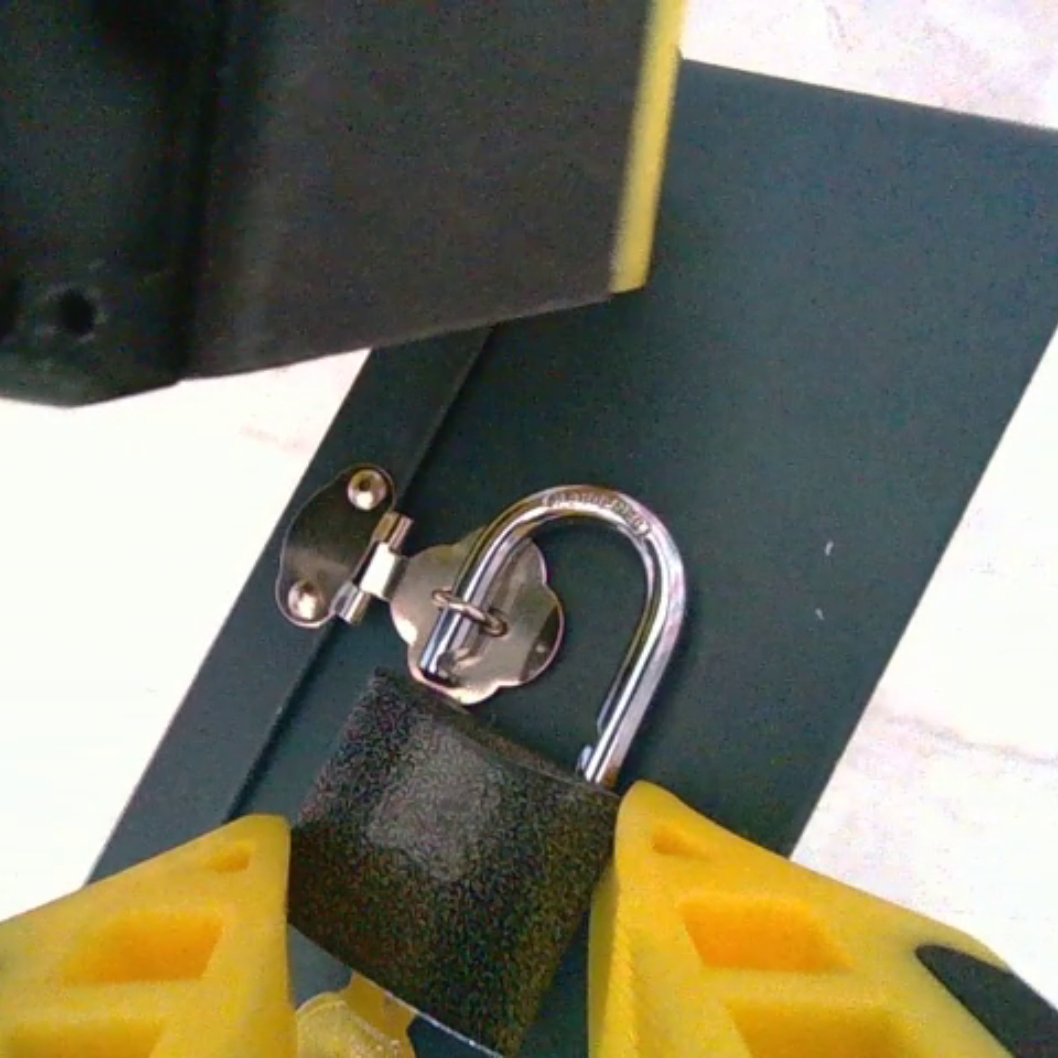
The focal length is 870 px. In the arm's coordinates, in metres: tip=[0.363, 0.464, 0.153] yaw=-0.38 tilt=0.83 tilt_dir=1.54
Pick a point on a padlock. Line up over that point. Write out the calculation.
Padlock: at (452, 871)
Spot straight below the gripper: (444, 858)
Error right in the image ≈ 0.003 m
Error up in the image ≈ -0.001 m
Image right, in the arm's axes = (cos(yaw), sin(yaw)) = (cos(-0.38), sin(-0.38)) = (0.929, -0.371)
Image up, in the arm's axes = (-sin(yaw), cos(yaw)) = (0.371, 0.929)
Move = error right × image right + error up × image up = 0.003 × (0.929, -0.371) + (-0.001) × (0.371, 0.929) = (0.002, -0.002) m
Target = tip + move = (0.363, 0.464) + (0.002, -0.002) = (0.365, 0.462) m
Distance to move = √(0.002² + (-0.002)²) = 0.003 m
Lined up already (within 0.02 m)? 0.003 < 0.02, so yes
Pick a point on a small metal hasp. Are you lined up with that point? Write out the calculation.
Small metal hasp: at (364, 563)
Spot straight below the gripper: (444, 858)
Error right in the image ≈ -0.012 m
Error up in the image ≈ 0.035 m
Image right, in the arm's axes = (cos(yaw), sin(yaw)) = (cos(-0.38), sin(-0.38)) = (0.929, -0.371)
Image up, in the arm's axes = (-sin(yaw), cos(yaw)) = (0.371, 0.929)
Move = error right × image right + error up × image up = -0.012 × (0.929, -0.371) + 0.035 × (0.371, 0.929) = (0.002, 0.037) m
Target = tip + move = (0.363, 0.464) + (0.002, 0.037) = (0.365, 0.501) m
Distance to move = √(0.002² + 0.037²) = 0.037 m
Lined up (within 0.02 m)? 0.037 ≥ 0.02, so no
